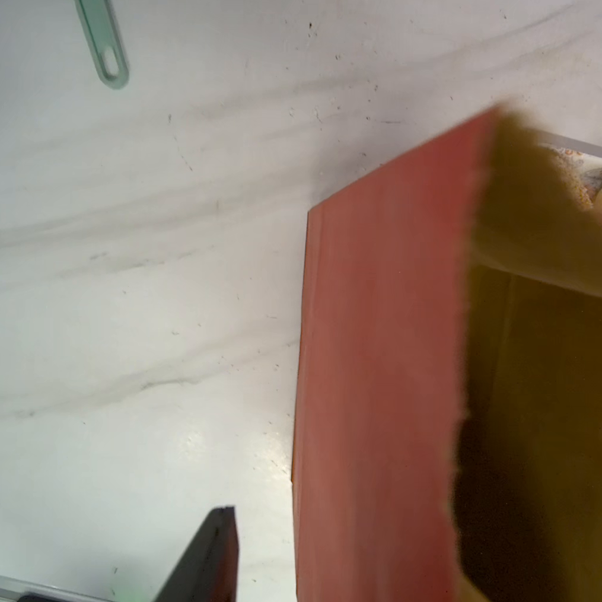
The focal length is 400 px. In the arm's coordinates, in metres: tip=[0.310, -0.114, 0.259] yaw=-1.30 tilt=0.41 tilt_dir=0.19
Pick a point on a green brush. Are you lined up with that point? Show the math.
Green brush: pixel (102, 38)
Spot straight below the gripper: (319, 351)
Gap right in the image: about -0.169 m
Gap up in the image: about 0.233 m
Image right, in the arm's axes = (cos(yaw), sin(yaw)) = (cos(-1.30), sin(-1.30)) = (0.267, -0.964)
Image up, in the arm's axes = (-sin(yaw), cos(yaw)) = (0.964, 0.267)
Move = gap right * image right + gap up * image up = -0.169 * (0.267, -0.964) + 0.233 * (0.964, 0.267) = (0.179, 0.225) m
Goal = tip + move = (0.310, -0.114) + (0.179, 0.225) = (0.489, 0.111) m
Length of the move = sqrt(0.179^2 + 0.225^2) = 0.288 m
Lined up (within 0.02 m)? 0.288 >= 0.02, so no
